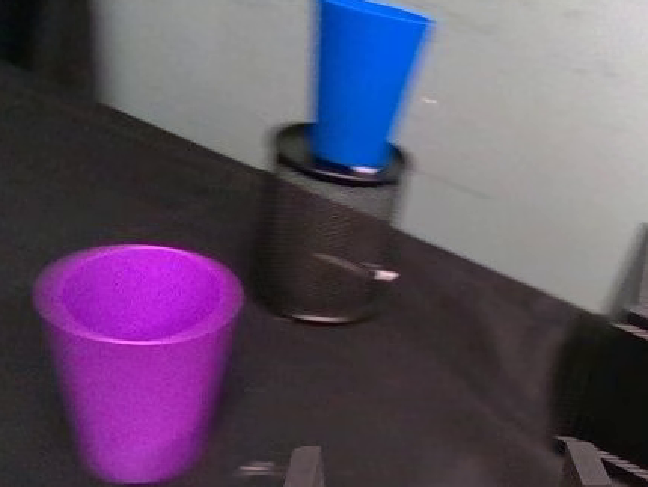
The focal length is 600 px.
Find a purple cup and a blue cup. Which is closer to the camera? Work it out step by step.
Purple cup: pixel (137, 317), depth ≈ 24.8 cm
Blue cup: pixel (368, 45), depth ≈ 29.3 cm
Compare the depths: 24.8 < 29.3
Closer to the camera: purple cup
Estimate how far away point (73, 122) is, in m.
0.534
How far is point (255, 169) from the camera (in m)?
0.533
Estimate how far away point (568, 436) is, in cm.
31.2
